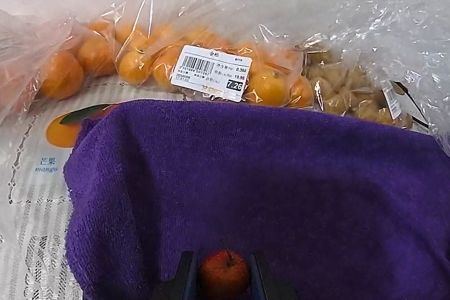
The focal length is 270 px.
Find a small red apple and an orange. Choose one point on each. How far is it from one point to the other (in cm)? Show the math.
Small red apple: pixel (223, 275), depth ≈ 11.2 cm
Orange: pixel (61, 76), depth ≈ 17.3 cm
Offset across the image ≈ 17.9 cm
Depth offset = 17.3 − 11.2 = 6.1 cm
Total distance = √(offset across the image² + depth offset²) = √(17.9² + 6.1²) = 18.9 cm
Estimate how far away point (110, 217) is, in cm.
10.8
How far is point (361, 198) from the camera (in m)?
0.177
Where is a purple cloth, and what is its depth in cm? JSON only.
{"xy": [355, 210], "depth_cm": 17.0}
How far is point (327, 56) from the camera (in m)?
0.222
